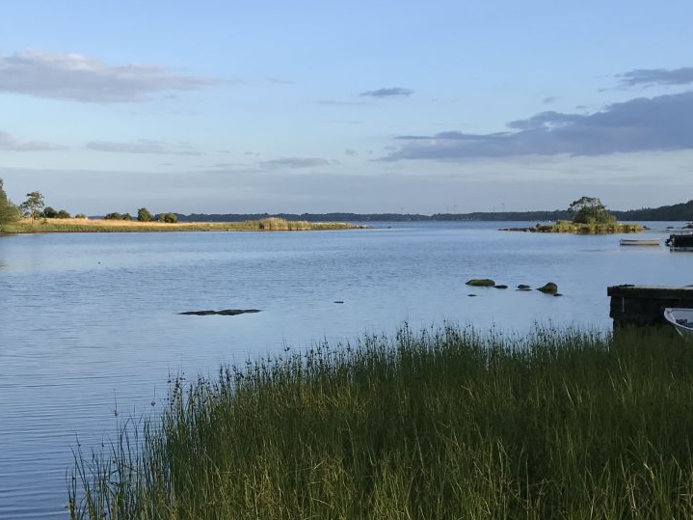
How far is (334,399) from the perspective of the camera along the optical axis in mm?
10805

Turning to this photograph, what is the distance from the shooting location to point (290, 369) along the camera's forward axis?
14125 millimetres

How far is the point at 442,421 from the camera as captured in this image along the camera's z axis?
350 inches

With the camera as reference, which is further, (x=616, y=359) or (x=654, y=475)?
(x=616, y=359)

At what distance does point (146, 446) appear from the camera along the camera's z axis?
10.1 metres

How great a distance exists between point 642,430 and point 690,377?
121 inches

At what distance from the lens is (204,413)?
451 inches

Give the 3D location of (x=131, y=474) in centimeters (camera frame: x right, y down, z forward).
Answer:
(-223, 223, 894)

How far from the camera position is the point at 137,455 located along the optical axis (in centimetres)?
1150

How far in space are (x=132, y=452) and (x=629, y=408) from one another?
264 inches

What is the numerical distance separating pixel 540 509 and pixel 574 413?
1.82 metres

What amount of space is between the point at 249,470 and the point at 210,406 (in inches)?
152

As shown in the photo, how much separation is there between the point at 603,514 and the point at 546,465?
1.48 meters

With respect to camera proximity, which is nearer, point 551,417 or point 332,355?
point 551,417

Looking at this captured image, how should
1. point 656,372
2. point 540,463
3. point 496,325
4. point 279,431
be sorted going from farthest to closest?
point 496,325 > point 656,372 > point 279,431 > point 540,463

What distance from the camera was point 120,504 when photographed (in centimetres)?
776

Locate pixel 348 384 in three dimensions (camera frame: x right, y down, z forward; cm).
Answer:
(3, 176, 1204)

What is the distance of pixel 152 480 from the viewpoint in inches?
343

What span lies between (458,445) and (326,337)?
19.1 meters

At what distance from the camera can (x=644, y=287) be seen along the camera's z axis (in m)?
22.5

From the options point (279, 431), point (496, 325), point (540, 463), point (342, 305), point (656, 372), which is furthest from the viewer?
point (342, 305)

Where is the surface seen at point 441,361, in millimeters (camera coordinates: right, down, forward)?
(1520, 1611, 13516)

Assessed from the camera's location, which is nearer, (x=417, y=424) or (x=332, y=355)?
(x=417, y=424)
